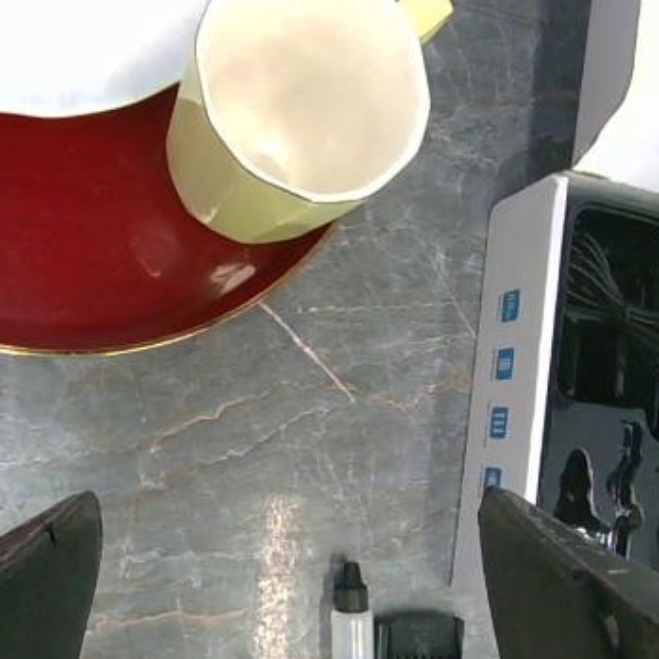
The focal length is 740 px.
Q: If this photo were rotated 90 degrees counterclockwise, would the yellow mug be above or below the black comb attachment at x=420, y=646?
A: Below.
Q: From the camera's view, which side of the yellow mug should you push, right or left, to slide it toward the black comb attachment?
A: Left.
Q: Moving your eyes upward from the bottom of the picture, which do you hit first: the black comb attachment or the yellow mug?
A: The black comb attachment.
